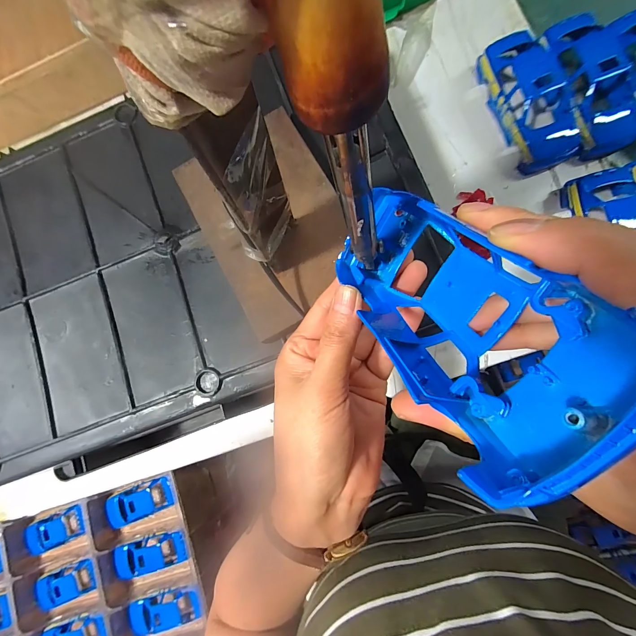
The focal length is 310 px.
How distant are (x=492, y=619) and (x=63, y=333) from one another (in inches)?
14.13

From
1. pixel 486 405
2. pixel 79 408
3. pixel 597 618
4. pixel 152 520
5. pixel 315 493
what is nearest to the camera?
pixel 486 405

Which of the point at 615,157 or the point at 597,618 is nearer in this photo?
the point at 597,618

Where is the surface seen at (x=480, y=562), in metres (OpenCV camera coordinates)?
(0.108, 0.162, 0.209)

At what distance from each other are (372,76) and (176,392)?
0.781 feet

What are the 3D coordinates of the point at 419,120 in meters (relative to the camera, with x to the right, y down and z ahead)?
(0.109, -0.212, 0.337)

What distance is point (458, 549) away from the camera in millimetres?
221

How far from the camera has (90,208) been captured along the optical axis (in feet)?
0.89

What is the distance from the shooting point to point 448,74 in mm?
335

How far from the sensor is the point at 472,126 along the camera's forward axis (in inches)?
12.85

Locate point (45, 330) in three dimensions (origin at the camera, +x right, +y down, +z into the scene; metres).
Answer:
(-0.228, 0.010, 0.263)

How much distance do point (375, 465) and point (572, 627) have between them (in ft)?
0.45

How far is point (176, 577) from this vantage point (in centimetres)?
48.8

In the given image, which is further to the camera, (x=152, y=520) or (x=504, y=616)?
(x=152, y=520)

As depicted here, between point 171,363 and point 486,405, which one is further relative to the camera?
point 171,363

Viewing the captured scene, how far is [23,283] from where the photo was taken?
26.9 centimetres

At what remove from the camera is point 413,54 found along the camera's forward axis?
1.113 feet

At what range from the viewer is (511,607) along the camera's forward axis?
7.11 inches

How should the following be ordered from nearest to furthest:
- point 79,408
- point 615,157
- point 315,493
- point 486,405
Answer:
point 486,405 → point 315,493 → point 79,408 → point 615,157

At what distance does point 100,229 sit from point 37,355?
0.12 metres

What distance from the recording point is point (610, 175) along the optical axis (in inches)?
10.95

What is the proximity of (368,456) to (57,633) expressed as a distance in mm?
690
